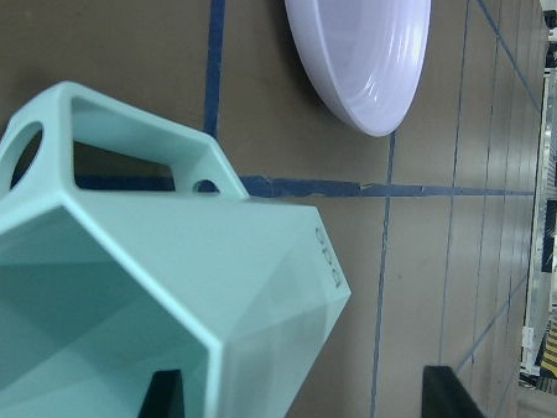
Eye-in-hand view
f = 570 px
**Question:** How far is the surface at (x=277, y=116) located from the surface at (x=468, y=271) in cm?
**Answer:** 60.3

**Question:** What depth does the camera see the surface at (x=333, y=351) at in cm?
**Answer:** 37.0

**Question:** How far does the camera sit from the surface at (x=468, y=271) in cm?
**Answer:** 80.3

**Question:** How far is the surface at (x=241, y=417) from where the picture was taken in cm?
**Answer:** 11.8

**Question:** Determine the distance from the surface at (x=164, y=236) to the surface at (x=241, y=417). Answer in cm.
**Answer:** 4.0

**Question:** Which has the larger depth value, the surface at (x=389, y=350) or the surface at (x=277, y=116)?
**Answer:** surface at (x=389, y=350)

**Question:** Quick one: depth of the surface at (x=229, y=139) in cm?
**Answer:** 24.0

